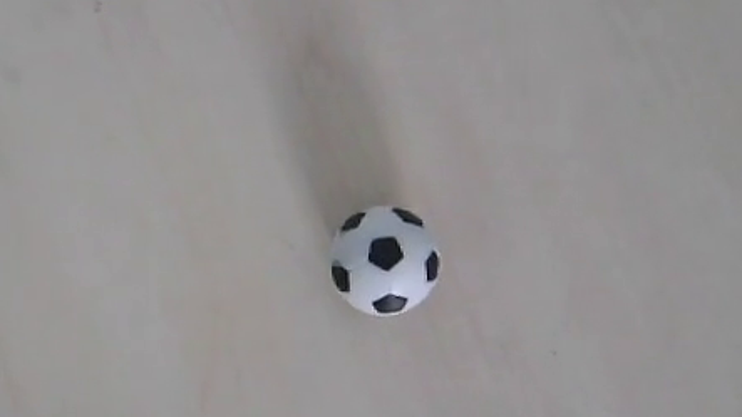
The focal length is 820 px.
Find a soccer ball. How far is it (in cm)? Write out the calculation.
Position in the image: (386, 257)
Edge pixels: (386, 206), (386, 315)
Apparent size = 315 - 206 = 109 px
True size ≈ 3.4 cm
Depth = focal length × true size / apparent size = 820 × 3.4 / 109 = 25.6 cm
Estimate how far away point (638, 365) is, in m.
0.280
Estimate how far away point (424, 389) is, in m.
0.284
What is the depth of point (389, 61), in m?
0.284
